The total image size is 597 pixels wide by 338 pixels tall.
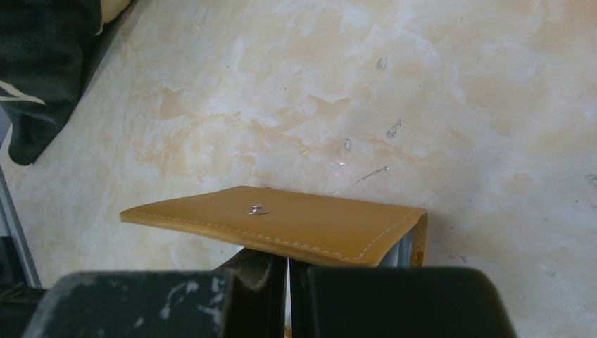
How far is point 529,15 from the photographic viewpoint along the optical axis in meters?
0.133

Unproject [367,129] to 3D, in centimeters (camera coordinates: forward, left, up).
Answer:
(16.2, -3.6, 2.2)

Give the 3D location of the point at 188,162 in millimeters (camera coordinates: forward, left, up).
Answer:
(231, 84, 7)

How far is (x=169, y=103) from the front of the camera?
256 millimetres

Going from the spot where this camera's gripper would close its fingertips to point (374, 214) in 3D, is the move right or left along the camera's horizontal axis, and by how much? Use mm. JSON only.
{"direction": "right", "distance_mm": 35}

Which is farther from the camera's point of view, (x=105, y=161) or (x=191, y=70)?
(x=105, y=161)

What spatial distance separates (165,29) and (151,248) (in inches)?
7.70

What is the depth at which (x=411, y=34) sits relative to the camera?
0.159 metres

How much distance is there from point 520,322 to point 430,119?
3.60 inches

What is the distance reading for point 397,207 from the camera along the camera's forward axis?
0.144m

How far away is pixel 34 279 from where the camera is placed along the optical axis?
0.325m

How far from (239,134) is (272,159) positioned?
0.035 m

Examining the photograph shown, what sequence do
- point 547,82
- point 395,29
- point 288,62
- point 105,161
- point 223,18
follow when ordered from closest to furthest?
1. point 547,82
2. point 395,29
3. point 288,62
4. point 223,18
5. point 105,161

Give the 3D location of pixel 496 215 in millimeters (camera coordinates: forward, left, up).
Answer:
(126, -83, -18)

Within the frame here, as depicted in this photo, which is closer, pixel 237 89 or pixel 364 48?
pixel 364 48

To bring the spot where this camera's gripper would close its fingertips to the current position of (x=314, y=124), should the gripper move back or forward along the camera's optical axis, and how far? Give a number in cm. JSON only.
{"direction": "forward", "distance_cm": 3.1}

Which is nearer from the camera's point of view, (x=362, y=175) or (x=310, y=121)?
(x=362, y=175)

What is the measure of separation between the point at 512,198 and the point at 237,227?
11.1 cm

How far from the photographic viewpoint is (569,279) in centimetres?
11.1

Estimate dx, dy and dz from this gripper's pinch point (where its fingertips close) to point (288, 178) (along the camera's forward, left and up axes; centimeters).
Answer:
(3.3, 0.2, 1.6)

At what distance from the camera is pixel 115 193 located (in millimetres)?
274

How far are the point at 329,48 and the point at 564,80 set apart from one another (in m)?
0.115

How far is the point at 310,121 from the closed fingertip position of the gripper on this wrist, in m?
0.060

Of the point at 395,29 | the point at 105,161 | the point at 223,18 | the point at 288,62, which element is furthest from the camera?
the point at 105,161

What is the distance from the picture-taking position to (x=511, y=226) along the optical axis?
0.123 meters

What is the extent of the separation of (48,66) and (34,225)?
18.4 centimetres

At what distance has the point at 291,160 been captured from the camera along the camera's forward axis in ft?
0.601
